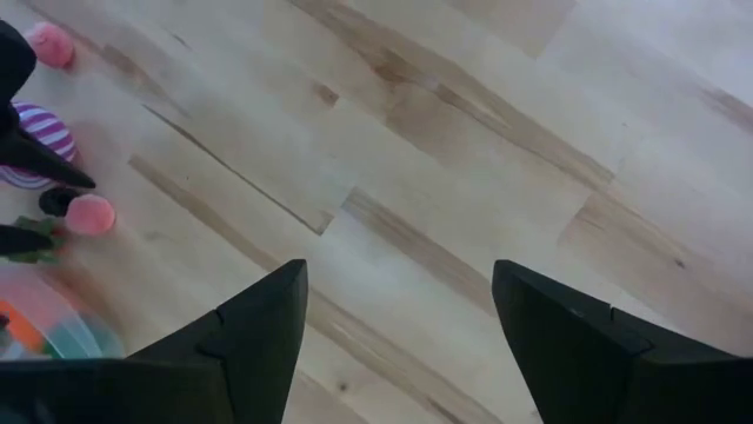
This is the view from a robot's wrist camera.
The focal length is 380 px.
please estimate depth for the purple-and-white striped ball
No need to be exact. 261mm.
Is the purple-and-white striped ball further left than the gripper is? Yes.
